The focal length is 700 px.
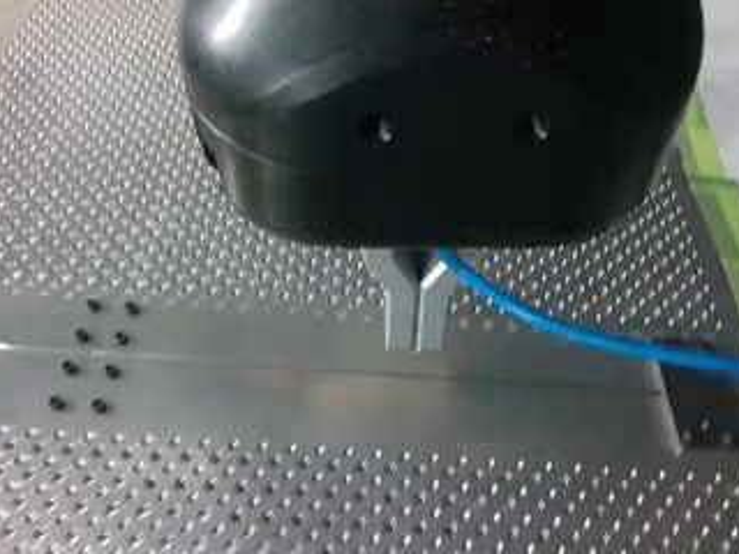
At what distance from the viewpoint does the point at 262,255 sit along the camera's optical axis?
605mm

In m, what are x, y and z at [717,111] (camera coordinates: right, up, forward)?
(0.388, 0.184, 0.797)

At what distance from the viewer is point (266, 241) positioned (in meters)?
0.619

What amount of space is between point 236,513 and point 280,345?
136 mm

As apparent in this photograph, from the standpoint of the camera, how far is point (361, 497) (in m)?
0.470

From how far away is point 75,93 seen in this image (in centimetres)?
74.2

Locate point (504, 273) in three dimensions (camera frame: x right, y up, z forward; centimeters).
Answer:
(11.7, 0.3, 60.9)

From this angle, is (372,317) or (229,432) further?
(372,317)

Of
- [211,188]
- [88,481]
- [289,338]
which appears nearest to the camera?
[88,481]

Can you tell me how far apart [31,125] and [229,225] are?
24.7 centimetres

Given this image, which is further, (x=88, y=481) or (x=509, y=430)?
(x=509, y=430)

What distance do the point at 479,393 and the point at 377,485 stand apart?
10.8 cm

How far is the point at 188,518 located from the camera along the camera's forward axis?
0.449m

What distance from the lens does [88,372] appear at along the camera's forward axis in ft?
1.695

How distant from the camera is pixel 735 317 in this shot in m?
0.592

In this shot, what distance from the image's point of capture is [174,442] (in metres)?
0.486

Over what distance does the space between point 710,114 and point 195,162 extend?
0.561 metres

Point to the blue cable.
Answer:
[608,340]
